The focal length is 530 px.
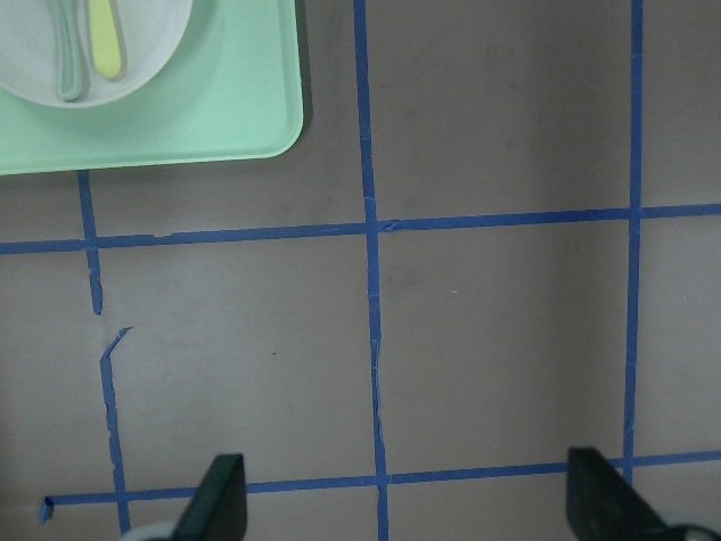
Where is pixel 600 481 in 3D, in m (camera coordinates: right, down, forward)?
(0.057, 0.050, 0.125)

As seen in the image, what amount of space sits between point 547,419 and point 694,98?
0.321m

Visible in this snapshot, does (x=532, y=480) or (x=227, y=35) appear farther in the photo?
(x=532, y=480)

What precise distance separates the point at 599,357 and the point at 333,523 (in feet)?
0.990

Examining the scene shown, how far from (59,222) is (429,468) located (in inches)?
15.99

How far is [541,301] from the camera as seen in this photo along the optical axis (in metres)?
0.488

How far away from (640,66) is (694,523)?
1.472ft

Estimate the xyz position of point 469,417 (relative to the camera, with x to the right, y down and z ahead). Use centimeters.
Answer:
(10.4, 14.0, 50.2)

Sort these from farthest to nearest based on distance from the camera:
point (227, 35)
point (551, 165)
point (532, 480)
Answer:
point (532, 480) > point (551, 165) > point (227, 35)

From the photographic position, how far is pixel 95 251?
467mm

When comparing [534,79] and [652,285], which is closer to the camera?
[534,79]

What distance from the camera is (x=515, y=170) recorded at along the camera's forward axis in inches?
18.50

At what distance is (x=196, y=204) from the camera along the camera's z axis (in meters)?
0.464

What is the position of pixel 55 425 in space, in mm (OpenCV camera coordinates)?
(-282, 143, 488)

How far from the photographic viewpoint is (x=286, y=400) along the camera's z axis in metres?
0.493

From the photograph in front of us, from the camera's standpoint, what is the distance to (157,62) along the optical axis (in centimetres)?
44.2

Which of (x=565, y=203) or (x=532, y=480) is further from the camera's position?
(x=532, y=480)

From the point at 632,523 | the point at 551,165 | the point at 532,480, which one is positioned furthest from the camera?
the point at 532,480

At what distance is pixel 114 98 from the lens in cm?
43.4

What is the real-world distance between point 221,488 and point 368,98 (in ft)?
1.275

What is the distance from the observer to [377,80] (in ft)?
1.490

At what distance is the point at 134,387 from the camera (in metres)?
0.486

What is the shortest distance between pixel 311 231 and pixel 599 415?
326mm
